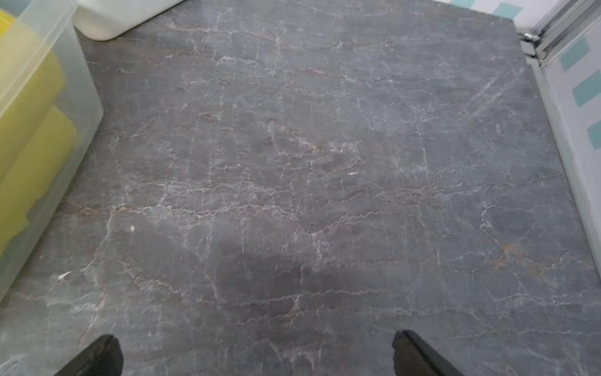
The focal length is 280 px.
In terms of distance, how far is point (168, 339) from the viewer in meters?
0.15

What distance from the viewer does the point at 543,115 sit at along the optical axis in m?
0.34

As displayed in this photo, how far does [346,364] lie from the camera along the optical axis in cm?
17.6

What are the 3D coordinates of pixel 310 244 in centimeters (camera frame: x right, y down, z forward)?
(0.6, 3.8, 20.6)

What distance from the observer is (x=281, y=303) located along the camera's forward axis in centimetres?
18.2

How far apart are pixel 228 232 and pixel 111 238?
79 mm

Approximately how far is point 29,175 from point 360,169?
0.23 m

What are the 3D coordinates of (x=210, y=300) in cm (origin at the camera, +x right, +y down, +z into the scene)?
(-5.8, 6.7, 17.1)

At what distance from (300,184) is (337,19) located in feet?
0.72

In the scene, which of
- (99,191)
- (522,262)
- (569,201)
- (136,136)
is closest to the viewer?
(99,191)

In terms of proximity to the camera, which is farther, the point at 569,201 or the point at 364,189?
the point at 569,201

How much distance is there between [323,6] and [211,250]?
1.001 ft

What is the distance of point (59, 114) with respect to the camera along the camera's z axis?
5.99 inches

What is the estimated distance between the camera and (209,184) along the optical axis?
207 mm

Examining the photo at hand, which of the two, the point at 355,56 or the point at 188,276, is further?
the point at 355,56

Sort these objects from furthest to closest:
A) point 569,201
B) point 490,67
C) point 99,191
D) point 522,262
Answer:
point 490,67
point 569,201
point 522,262
point 99,191

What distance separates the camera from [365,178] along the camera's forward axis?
24.6 centimetres

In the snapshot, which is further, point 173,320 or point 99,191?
point 99,191

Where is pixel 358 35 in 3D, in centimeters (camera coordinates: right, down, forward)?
(6.2, -16.0, 33.8)

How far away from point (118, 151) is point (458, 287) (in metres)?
0.27

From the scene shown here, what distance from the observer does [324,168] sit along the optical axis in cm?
24.0

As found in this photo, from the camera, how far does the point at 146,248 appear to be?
174 mm

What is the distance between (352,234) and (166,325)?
14.1cm
